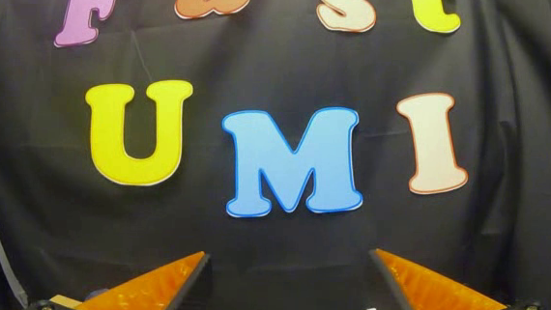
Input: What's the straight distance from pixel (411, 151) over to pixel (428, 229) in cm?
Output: ~24 centimetres
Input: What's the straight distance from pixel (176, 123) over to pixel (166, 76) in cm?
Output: ~15 centimetres
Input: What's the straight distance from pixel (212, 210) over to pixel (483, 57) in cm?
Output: ~90 centimetres
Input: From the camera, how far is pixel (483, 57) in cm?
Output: ~74 centimetres
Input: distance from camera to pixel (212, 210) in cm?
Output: ~76 centimetres
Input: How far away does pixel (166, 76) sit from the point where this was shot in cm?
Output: ~78 centimetres
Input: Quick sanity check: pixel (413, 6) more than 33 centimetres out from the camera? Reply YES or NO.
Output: YES
